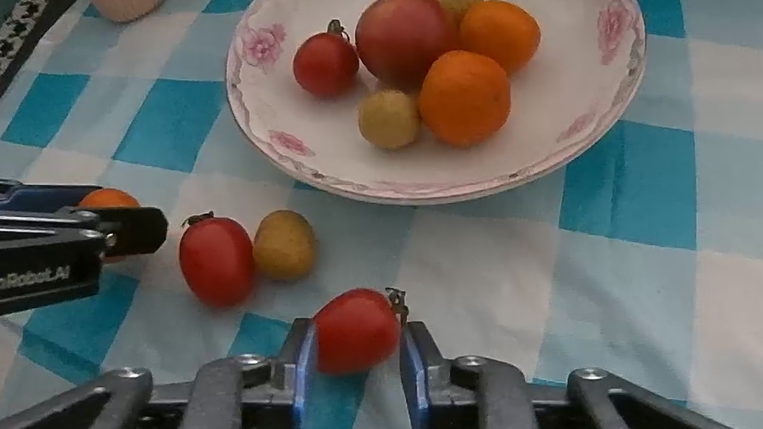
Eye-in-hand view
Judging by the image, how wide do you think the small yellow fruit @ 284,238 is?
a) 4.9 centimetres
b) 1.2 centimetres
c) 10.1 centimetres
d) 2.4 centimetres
d) 2.4 centimetres
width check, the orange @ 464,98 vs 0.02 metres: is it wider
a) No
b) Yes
b) Yes
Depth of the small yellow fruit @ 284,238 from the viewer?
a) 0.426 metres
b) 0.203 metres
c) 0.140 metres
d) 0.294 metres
b) 0.203 metres
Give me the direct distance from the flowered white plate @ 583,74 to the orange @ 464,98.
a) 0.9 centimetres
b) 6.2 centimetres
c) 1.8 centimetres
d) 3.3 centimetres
b) 6.2 centimetres
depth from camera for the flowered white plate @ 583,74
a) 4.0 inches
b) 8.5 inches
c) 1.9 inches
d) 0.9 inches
b) 8.5 inches
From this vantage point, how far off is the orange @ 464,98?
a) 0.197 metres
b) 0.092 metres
a) 0.197 metres
